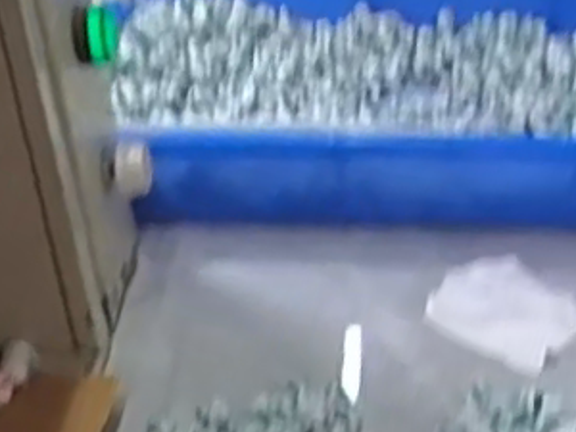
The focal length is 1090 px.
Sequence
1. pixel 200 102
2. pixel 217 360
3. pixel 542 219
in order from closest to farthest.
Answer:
pixel 217 360 < pixel 542 219 < pixel 200 102

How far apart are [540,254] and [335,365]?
13.5cm

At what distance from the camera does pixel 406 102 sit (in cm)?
71.1

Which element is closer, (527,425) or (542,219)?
(527,425)

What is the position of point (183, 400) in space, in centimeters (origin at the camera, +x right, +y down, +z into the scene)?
(-4.6, 8.1, 47.7)

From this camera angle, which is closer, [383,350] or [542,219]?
[383,350]

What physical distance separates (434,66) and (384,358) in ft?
0.909

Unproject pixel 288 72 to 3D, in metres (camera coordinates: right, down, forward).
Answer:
(0.001, -0.095, 0.719)

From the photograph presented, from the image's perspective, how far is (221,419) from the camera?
46.6 cm

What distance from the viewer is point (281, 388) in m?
0.484

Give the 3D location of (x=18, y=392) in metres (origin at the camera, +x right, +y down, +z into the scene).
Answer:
(-0.119, 0.078, 0.485)

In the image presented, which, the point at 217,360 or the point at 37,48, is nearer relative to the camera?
the point at 37,48

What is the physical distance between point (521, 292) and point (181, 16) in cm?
33.0

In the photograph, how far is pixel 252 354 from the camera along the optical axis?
0.517 m

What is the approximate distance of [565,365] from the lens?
499 millimetres

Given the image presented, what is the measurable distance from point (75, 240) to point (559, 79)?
0.339 m

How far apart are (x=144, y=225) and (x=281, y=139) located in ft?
0.331

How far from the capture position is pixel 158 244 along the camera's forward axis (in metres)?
0.593

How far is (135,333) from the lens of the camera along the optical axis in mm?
526

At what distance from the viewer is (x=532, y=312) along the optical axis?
53.0cm

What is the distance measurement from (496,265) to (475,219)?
0.042 meters

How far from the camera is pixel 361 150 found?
1.845ft

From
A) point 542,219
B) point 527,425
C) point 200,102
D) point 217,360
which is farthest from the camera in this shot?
point 200,102
